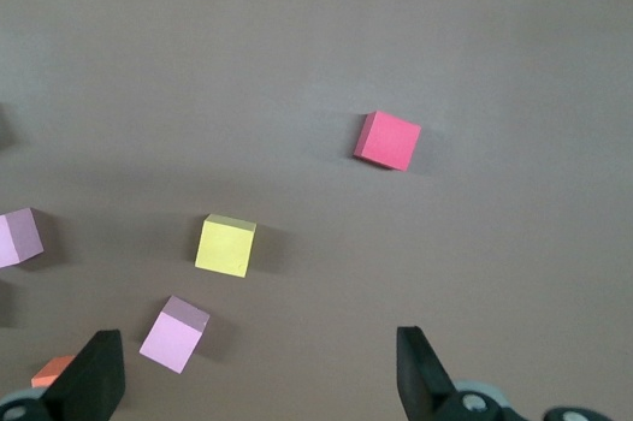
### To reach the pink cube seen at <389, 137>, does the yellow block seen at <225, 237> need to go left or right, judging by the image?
right

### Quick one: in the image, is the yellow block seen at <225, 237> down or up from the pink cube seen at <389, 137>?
down

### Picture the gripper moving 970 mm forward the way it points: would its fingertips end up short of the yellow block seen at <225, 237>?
nope

